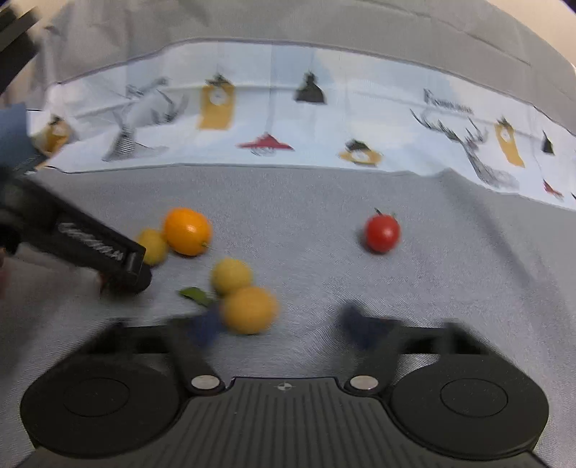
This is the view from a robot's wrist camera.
Between pixel (214,186) and pixel (410,93), which is at greater depth?
pixel (410,93)
Of the two, pixel (171,136) and pixel (207,166), which one is farther back?
pixel (171,136)
distance camera pixel (233,310)
[inches] A rough figure will do.
6 in
how far past pixel (474,284) is pixel (80,126), depth-wise
[inches] A rough figure will do.
10 in
Length of the straight line joining pixel (80,126) and pixel (474,284)? [inches] A rough figure will do.
28 in
I'd like to know the distance between pixel (233,310) and pixel (207,166). [inches] A rough figure will do.
10 in
